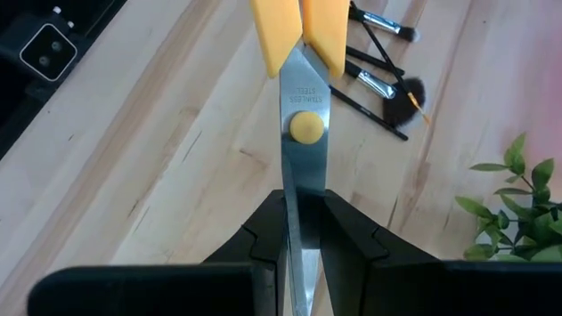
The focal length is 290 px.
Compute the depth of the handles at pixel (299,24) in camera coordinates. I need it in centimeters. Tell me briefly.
8 cm or so.
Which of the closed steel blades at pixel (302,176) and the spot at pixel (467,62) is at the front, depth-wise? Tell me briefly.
Closer: the closed steel blades at pixel (302,176)
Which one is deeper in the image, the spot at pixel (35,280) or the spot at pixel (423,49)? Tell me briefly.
The spot at pixel (423,49).
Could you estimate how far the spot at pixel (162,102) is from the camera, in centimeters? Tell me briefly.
It's 30 cm away.
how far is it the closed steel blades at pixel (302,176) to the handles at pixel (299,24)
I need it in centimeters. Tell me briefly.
Around 4 cm, point to point.
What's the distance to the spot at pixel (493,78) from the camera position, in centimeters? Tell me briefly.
Depth: 35 cm.
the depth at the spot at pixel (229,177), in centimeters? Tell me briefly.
Depth: 29 cm.
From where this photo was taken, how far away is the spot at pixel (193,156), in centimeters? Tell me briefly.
The camera is 29 cm from the spot at pixel (193,156).
